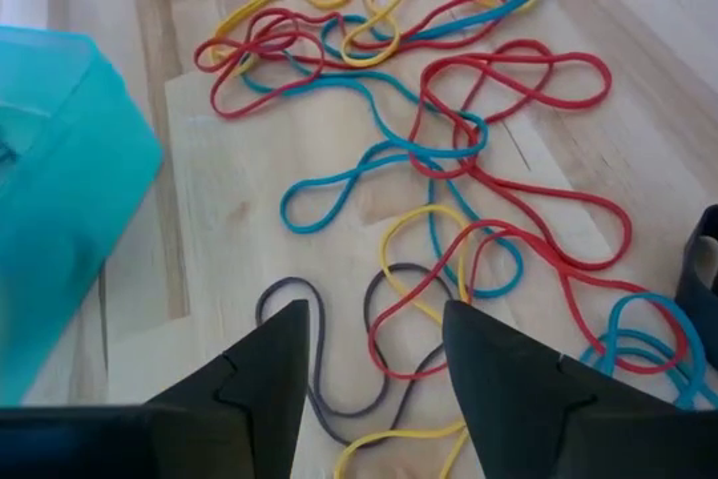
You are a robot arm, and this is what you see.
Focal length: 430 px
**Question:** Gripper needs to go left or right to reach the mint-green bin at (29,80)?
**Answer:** Left.

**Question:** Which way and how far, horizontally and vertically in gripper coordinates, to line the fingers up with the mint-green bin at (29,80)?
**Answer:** Left by 18.6 centimetres; up by 6.0 centimetres.

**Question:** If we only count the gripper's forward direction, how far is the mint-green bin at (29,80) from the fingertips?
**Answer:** Approx. 16.1 centimetres.

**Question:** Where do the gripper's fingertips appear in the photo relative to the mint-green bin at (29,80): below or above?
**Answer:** Below.

